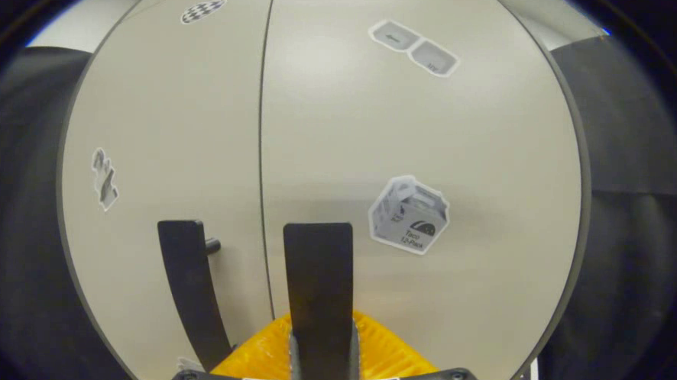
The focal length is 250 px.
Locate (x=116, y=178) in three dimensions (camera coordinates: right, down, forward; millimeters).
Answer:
(-173, -18, 135)

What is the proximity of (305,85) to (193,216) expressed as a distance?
0.117 metres

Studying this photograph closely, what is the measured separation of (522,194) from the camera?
136mm

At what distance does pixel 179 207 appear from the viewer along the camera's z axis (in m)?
0.138

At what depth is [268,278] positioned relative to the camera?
14.1 cm

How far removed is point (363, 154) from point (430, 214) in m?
0.056

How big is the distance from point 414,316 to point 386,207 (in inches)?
3.38

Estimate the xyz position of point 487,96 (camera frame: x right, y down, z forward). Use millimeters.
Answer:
(104, -77, 137)

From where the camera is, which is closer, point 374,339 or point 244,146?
point 374,339

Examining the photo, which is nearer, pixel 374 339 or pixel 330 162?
pixel 374 339

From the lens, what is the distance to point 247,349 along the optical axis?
82 millimetres

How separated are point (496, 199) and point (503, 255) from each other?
0.145ft

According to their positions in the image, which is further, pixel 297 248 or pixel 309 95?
pixel 309 95

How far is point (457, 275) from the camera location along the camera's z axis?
0.137m

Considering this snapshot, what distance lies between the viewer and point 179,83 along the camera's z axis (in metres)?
0.138

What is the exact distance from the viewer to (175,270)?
4.07 inches

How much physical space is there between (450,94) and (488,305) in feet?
0.551

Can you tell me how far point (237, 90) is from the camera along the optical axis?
13.9cm

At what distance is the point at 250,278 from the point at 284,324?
43 millimetres

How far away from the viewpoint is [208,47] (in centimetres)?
13.9

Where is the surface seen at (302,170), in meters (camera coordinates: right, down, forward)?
(-0.020, -0.013, 0.138)
